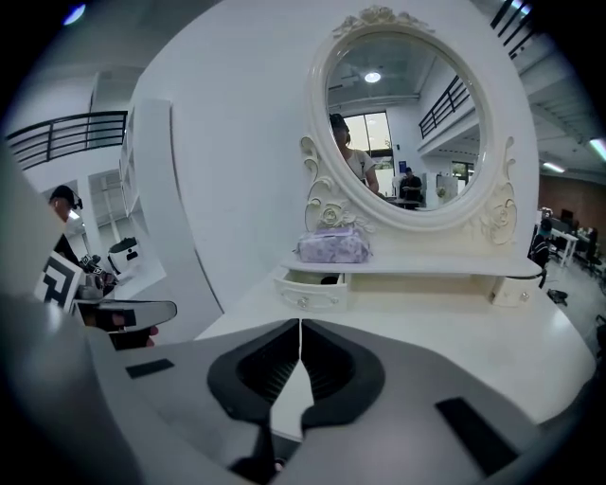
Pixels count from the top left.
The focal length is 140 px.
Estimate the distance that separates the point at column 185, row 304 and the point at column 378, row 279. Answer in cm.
The real-world distance between the point at column 185, row 304 and the point at column 378, row 279 is approximately 109.5 centimetres.

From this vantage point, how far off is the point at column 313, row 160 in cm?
The point at column 313, row 160 lies at roughly 34.5 centimetres from the camera.

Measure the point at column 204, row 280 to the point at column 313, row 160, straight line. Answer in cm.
A string stretched from the point at column 204, row 280 to the point at column 313, row 160 would measure 103.2 centimetres.

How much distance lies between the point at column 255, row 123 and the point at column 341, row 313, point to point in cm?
Between the point at column 255, row 123 and the point at column 341, row 313, the distance is 63.8 centimetres.

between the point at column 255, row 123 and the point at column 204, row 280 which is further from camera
Between the point at column 255, row 123 and the point at column 204, row 280, the object deeper in the scene is the point at column 204, row 280.

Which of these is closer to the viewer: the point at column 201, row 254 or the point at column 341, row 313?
Comparing the point at column 201, row 254 with the point at column 341, row 313, the nearer to the camera is the point at column 341, row 313.

